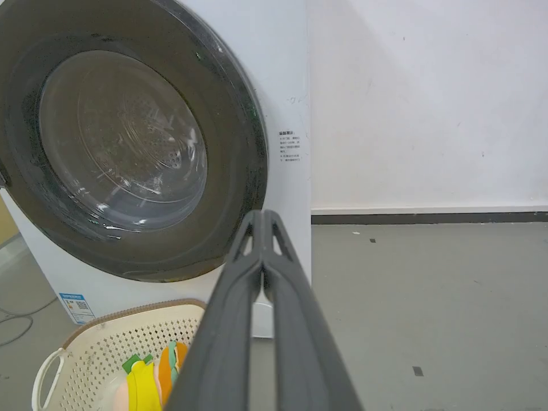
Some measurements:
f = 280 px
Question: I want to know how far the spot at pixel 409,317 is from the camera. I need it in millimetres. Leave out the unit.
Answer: 706

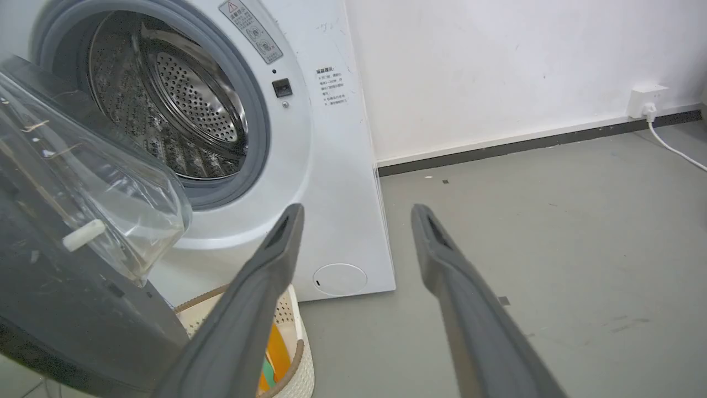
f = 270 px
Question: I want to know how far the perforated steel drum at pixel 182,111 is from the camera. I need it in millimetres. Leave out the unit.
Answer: 747

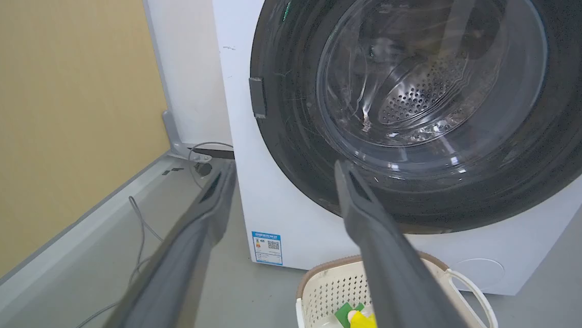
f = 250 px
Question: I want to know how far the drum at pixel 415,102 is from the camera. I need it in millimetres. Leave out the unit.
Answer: 415

